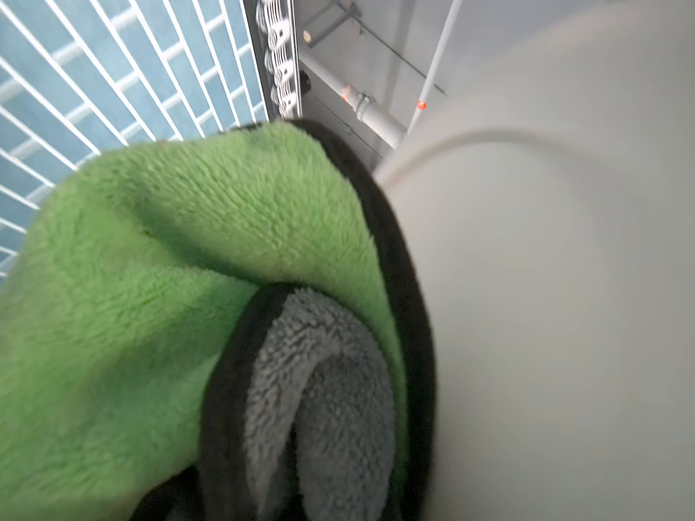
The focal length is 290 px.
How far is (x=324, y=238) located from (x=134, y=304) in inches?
1.64

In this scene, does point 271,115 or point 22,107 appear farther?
point 271,115

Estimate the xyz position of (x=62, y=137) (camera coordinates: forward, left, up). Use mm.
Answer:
(423, 407, 163)

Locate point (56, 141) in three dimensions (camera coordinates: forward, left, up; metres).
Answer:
(0.422, 0.413, 0.158)

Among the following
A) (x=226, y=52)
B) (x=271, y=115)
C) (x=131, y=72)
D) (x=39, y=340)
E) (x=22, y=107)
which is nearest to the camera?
(x=39, y=340)

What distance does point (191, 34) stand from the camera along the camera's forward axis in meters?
0.467

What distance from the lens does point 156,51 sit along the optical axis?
0.444 m

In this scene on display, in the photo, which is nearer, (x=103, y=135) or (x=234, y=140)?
(x=234, y=140)

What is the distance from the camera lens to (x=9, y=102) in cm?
36.0

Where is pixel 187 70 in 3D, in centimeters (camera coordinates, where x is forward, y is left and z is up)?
(49.9, 26.6, 29.5)

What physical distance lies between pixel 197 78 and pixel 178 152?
58.0 cm

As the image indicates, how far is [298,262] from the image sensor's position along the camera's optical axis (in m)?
0.066

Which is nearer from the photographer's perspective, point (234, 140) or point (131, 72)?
point (234, 140)

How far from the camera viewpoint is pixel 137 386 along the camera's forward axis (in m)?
0.062

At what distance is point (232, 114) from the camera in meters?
0.634

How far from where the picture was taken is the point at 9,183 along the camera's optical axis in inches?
16.10

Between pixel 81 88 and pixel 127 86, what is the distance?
5.7 centimetres

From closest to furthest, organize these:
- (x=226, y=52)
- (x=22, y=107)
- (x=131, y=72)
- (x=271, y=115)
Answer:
1. (x=22, y=107)
2. (x=131, y=72)
3. (x=226, y=52)
4. (x=271, y=115)

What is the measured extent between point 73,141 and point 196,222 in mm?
549

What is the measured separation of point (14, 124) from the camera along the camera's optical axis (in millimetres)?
376

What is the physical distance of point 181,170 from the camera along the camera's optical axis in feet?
0.204

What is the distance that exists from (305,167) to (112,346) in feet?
0.174
